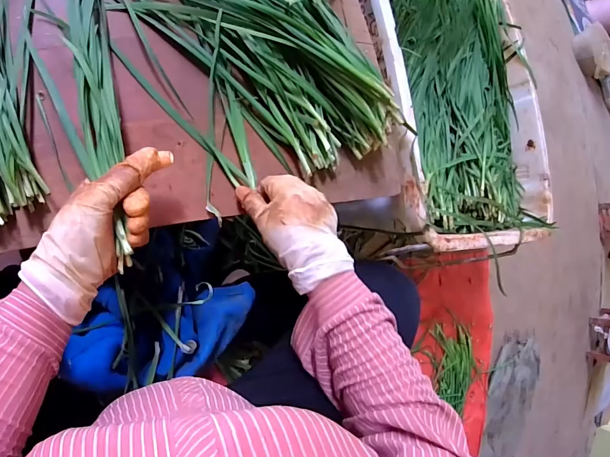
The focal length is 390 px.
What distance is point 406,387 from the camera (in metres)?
0.324

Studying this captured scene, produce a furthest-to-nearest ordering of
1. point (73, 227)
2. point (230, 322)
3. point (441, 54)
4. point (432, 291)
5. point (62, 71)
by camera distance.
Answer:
1. point (432, 291)
2. point (441, 54)
3. point (230, 322)
4. point (62, 71)
5. point (73, 227)

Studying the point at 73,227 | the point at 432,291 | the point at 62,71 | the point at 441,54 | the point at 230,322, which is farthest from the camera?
the point at 432,291

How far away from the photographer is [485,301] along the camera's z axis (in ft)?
3.884

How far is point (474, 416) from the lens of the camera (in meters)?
1.133

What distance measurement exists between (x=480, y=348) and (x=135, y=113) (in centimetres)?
121.2

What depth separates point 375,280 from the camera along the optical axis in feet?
1.400

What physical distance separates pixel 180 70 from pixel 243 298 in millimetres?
315

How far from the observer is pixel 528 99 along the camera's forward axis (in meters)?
0.787

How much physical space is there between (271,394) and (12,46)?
0.504m

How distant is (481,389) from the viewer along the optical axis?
45.86 inches

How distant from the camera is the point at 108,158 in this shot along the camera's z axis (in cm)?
31.1

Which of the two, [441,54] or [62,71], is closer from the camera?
[62,71]

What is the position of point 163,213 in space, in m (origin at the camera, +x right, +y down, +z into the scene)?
(-0.151, -0.017, 0.405)

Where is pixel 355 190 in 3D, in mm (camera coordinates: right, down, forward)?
(68, -50, 513)

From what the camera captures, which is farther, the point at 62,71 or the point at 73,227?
the point at 62,71

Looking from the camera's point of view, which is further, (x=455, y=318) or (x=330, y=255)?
(x=455, y=318)

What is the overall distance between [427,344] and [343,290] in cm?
82.6

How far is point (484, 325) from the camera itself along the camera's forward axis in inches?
45.98

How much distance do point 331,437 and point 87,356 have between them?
1.287 ft

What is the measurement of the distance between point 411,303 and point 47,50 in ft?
1.646

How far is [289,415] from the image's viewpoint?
0.280 metres

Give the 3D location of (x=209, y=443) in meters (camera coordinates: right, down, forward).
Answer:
(-0.054, 0.133, 0.211)
